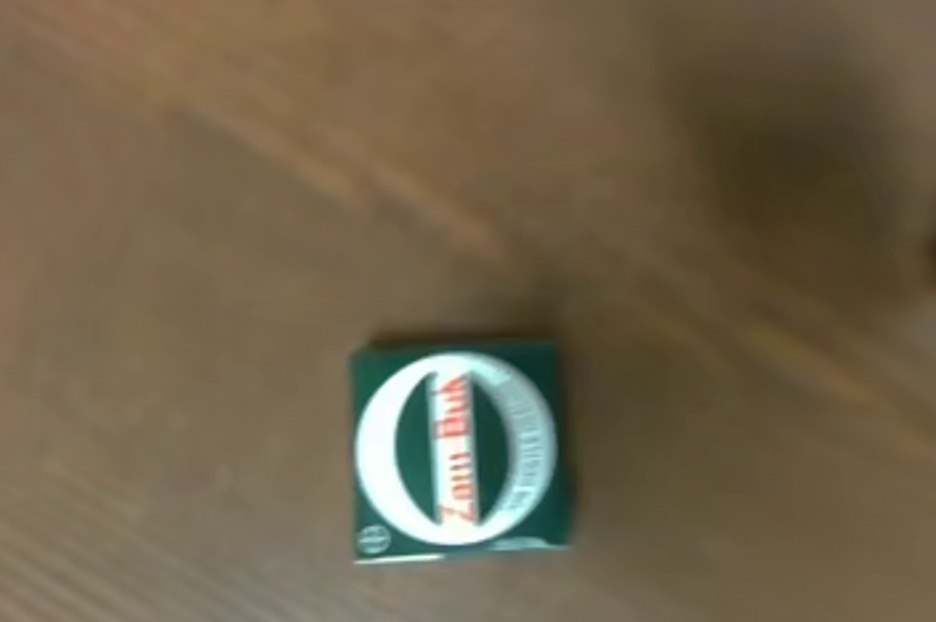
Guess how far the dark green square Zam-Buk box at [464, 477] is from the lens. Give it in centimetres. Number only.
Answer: 25.4
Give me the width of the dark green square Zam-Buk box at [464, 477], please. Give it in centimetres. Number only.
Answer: 6.1
